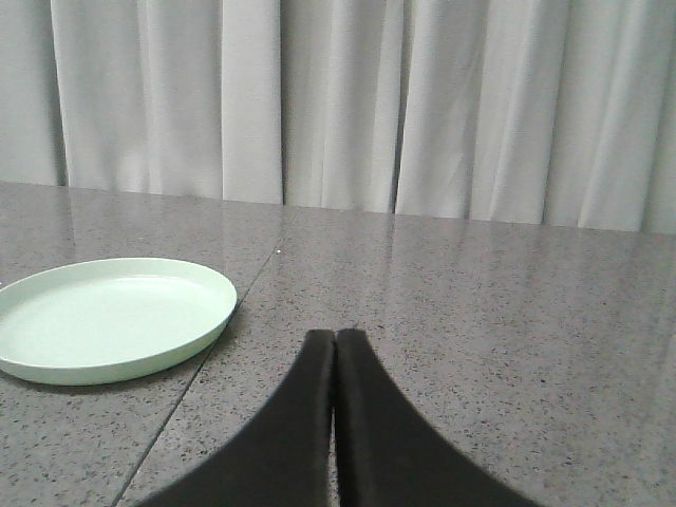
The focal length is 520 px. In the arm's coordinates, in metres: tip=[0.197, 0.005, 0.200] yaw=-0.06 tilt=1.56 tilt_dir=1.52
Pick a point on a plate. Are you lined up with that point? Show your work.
Plate: at (112, 317)
Going straight down, the gripper lands at: (338, 366)
Offset right in the picture ≈ -0.176 m
Offset up in the picture ≈ 0.273 m
Picture right, in the arm's axes = (cos(yaw), sin(yaw)) = (cos(-0.06), sin(-0.06)) = (0.998, -0.060)
Picture up, in the arm's axes = (-sin(yaw), cos(yaw)) = (0.060, 0.998)
Move = offset right × picture right + offset up × picture up = -0.176 × (0.998, -0.060) + 0.273 × (0.060, 0.998) = (-0.159, 0.283) m
Goal = tip + move = (0.197, 0.005) + (-0.159, 0.283) = (0.038, 0.288) m
Length of the move = √((-0.159)² + 0.283²) = 0.325 m
Lined up (within 0.02 m)? 0.325 ≥ 0.02, so no
